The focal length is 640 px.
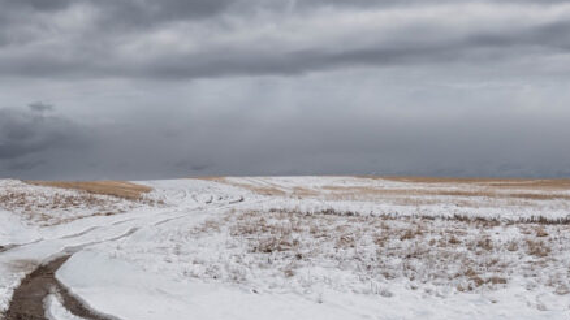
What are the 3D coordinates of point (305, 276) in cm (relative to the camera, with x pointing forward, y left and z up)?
(2115, -49, -368)

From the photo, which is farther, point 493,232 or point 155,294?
point 493,232

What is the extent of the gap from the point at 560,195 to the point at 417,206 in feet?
90.6

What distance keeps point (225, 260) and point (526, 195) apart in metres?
55.8

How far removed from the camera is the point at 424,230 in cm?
2990

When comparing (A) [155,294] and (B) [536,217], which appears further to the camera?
(B) [536,217]

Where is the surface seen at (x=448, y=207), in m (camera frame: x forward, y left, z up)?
(49.97, -11.22, -3.33)

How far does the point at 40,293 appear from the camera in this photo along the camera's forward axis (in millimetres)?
17660

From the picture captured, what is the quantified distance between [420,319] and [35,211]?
40842 mm

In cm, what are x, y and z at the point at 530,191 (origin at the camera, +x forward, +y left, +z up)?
(8442, -2802, -357)

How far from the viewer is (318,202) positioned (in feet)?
181

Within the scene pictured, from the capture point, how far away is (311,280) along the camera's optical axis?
20.6 meters

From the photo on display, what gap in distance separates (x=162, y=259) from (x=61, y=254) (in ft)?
15.5

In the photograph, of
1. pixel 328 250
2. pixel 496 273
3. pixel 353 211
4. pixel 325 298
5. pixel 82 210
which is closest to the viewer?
pixel 325 298

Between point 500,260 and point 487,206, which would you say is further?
point 487,206

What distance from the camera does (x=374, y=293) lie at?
19.1 metres

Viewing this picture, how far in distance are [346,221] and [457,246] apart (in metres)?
9.72

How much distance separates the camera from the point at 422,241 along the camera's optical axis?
27156 mm

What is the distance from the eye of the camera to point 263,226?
3457 cm

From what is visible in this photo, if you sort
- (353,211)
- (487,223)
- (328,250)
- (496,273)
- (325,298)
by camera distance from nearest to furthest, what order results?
(325,298), (496,273), (328,250), (487,223), (353,211)

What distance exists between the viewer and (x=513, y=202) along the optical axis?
6135 cm

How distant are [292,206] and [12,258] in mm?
28046

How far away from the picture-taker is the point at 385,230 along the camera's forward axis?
3049 cm
